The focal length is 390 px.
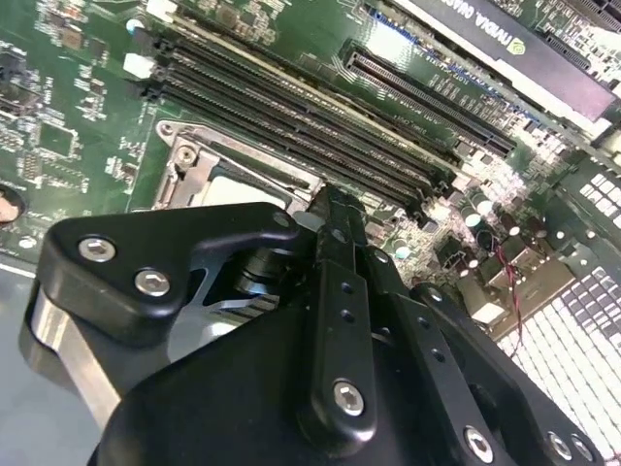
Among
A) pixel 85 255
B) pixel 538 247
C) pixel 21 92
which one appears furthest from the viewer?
pixel 538 247

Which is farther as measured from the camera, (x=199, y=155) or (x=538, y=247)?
(x=538, y=247)

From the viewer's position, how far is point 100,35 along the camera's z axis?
154 millimetres

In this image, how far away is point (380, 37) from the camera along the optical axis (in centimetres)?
15.6

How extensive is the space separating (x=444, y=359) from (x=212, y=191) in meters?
0.141

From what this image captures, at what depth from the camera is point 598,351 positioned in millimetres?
174

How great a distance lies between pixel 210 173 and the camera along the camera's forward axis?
7.31 inches

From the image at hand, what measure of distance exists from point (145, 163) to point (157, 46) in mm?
63

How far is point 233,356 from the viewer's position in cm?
6.9

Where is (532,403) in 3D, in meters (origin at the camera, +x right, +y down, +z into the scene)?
(0.050, 0.038, 0.084)

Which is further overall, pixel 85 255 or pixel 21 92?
pixel 21 92

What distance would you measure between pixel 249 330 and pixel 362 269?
0.166ft

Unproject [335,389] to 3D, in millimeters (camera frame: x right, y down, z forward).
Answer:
(4, 26, 64)

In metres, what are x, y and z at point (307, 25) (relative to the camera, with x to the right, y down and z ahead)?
(-0.001, -0.082, 0.154)

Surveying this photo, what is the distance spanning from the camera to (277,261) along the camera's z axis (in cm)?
10.7

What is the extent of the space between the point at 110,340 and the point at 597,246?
21.6 centimetres

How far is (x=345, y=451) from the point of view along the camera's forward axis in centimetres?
5.9

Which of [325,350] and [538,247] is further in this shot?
[538,247]

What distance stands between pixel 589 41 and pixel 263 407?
19.1 cm

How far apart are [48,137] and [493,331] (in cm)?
26.0

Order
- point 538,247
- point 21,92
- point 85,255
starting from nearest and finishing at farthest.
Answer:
point 85,255, point 21,92, point 538,247

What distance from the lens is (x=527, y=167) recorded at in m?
0.195

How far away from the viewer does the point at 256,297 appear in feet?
0.349
